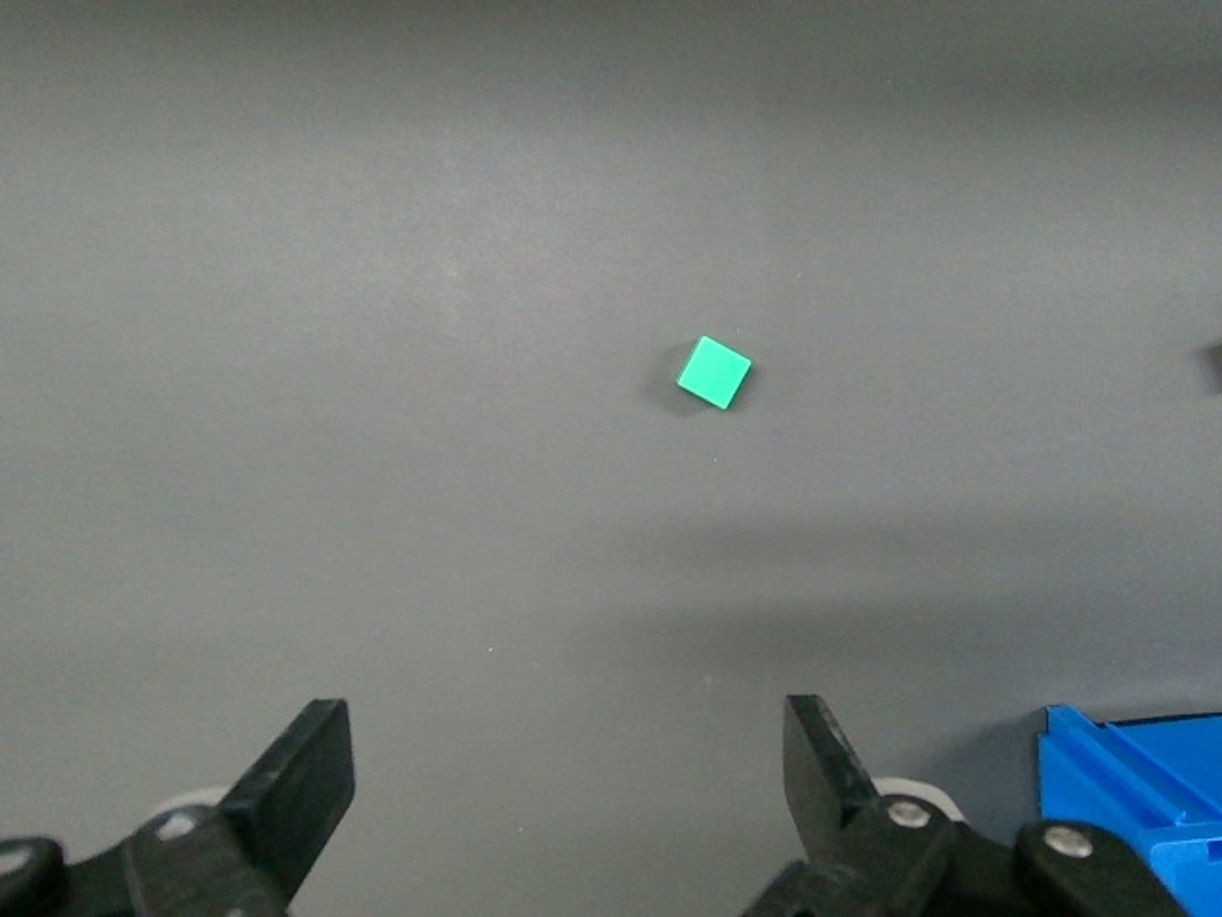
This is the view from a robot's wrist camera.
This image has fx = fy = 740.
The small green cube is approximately four centimetres in width.
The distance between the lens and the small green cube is forty-eight centimetres.
